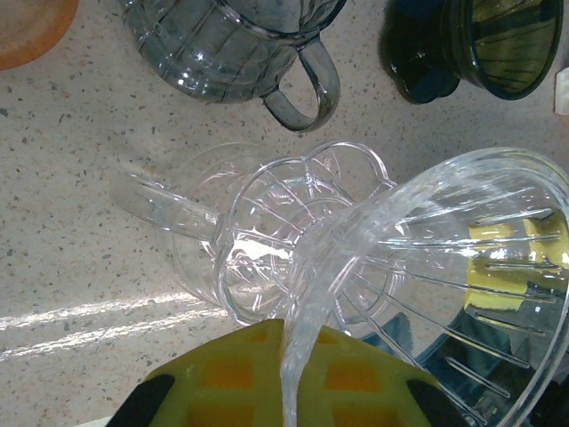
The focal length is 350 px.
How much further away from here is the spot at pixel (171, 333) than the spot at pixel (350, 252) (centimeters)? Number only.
16.4
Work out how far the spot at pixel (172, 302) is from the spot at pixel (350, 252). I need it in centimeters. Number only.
19.1
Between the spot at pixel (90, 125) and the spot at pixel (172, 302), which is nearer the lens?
spot at pixel (90, 125)
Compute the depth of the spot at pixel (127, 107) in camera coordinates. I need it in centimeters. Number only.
20.3
